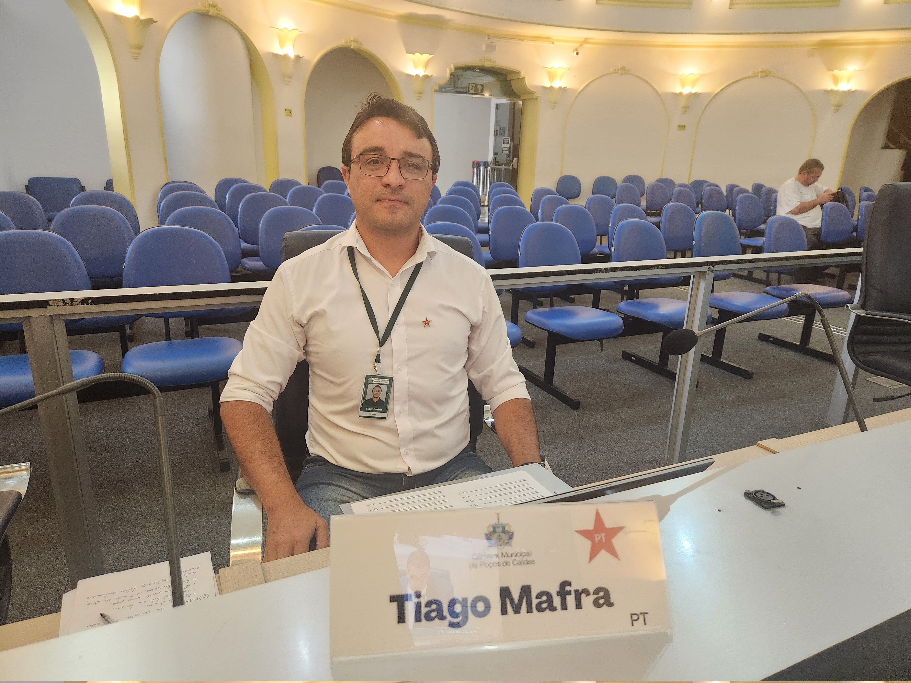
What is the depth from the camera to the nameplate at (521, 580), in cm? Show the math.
Opposite edges: (331, 586), (663, 558)
Physical size across the view ≈ 31.1 cm
Apparent size = √((663 − 331)² + (586 − 558)²) = 333 px
Focal length ≈ 600 px
Distance from the camera = focal length × physical size ÷ apparent size = 600 × 31.1 ÷ 333 = 56.0 cm
